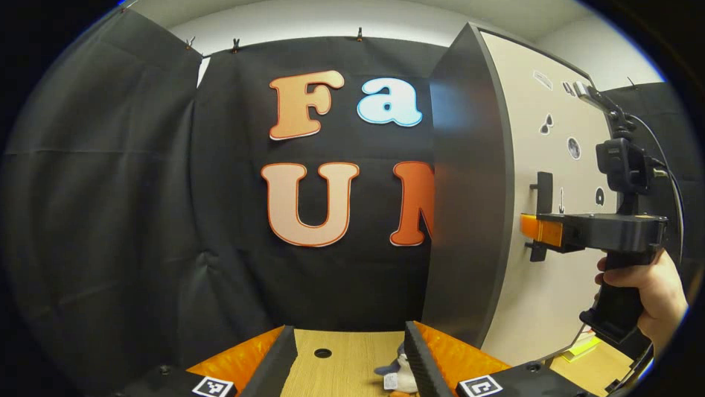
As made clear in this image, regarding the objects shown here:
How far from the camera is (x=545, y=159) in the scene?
0.963 ft

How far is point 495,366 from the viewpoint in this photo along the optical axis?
68 mm

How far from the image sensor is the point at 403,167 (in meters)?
0.780

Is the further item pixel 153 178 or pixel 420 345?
pixel 153 178

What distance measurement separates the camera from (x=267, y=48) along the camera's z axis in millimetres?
824

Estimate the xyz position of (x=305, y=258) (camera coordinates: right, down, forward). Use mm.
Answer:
(-165, 238, 796)

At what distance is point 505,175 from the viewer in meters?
0.305

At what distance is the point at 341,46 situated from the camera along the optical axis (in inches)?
32.97

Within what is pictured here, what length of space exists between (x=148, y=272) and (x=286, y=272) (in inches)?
19.73

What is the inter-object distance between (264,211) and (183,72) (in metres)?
0.764

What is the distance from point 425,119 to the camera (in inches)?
32.25

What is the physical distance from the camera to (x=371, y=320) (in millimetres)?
792

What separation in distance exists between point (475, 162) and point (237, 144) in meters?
0.779

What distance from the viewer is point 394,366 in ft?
1.406

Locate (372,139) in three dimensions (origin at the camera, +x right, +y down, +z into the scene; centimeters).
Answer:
(7.0, -23.4, 80.8)

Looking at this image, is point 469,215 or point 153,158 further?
point 153,158

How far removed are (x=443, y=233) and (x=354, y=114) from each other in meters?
0.558

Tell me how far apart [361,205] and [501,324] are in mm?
586

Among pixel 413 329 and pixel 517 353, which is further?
pixel 517 353

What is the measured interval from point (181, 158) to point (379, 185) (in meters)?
0.714

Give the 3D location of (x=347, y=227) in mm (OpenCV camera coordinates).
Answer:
(-17, 110, 791)

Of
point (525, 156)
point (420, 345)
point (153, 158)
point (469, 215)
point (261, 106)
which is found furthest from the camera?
point (261, 106)

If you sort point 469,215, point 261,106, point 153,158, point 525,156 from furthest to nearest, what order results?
point 261,106 → point 153,158 → point 469,215 → point 525,156
